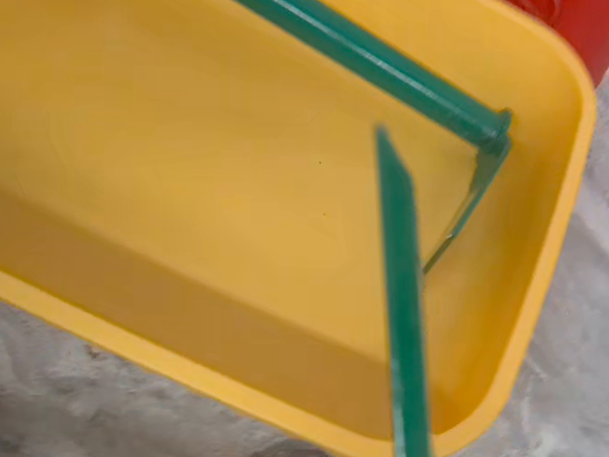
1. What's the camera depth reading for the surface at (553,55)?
It's about 32.6 cm away.
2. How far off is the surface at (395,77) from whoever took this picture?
Looks like 34.3 cm.
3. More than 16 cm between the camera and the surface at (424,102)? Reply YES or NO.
YES.
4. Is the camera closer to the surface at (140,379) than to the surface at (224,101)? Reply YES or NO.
YES.
